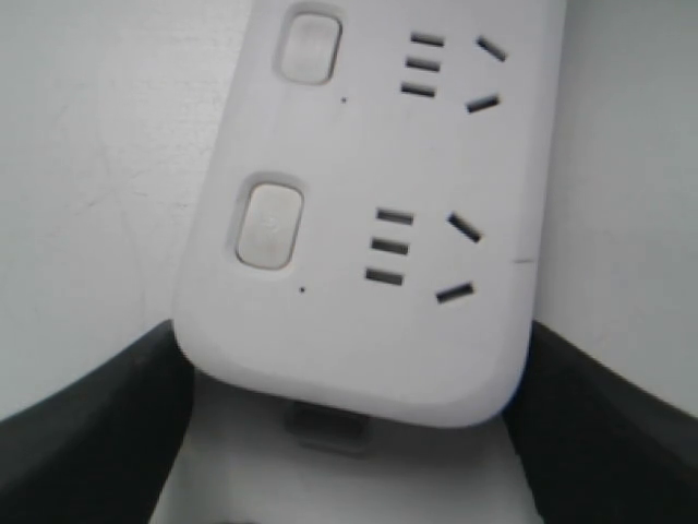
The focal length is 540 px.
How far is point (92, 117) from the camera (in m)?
0.151
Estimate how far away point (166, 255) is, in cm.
14.1
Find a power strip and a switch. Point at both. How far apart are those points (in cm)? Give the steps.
Power strip: pixel (357, 277), depth ≈ 9.4 cm
Switch: pixel (273, 215), depth ≈ 9.8 cm
Offset in the image plane ≈ 1.9 cm
Depth offset = 9.8 - 9.4 = 0.4 cm
Total distance = √(offset in the image plane² + depth offset²) = √(1.9² + 0.4²) = 1.9 cm
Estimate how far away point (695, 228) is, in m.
0.144
